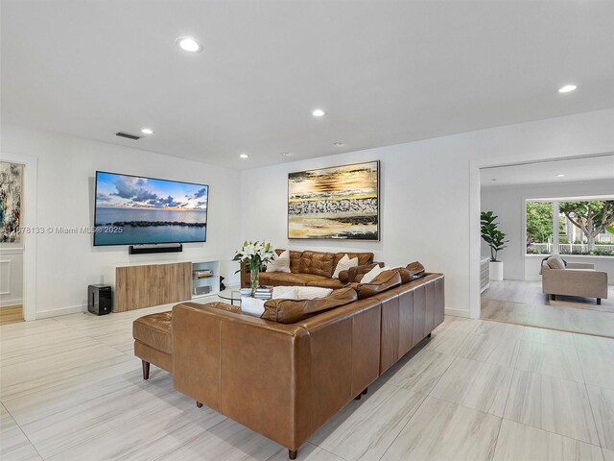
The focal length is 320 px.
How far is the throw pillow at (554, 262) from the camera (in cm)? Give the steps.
Opposite edges: (545, 263), (565, 263)
Actual span: about 38.1 cm
Span in pixels = 565 - 545 = 20 px
Distance from the camera = focal length * actual span / span in pixels = 320 * 38.1 / 20 = 609.6 cm
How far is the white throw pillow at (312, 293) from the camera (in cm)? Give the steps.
Opposite edges: (296, 292), (331, 292)
Actual span: about 26.4 cm
Span in pixels = 331 - 296 = 35 px
Distance from the camera = focal length * actual span / span in pixels = 320 * 26.4 / 35 = 241.4 cm
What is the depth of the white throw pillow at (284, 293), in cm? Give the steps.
Opposite edges: (271, 292), (296, 293)
Actual span: about 18.4 cm
Span in pixels = sqrt((296 - 271)^2 + (293 - 292)^2) = 25 px
Distance from the camera = focal length * actual span / span in pixels = 320 * 18.4 / 25 = 235.5 cm
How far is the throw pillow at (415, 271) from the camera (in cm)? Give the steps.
Opposite edges: (408, 272), (424, 266)
Actual span: about 18.9 cm
Span in pixels = sqrt((424 - 408)^2 + (272 - 266)^2) = 17 px
Distance from the camera = focal length * actual span / span in pixels = 320 * 18.9 / 17 = 355.8 cm
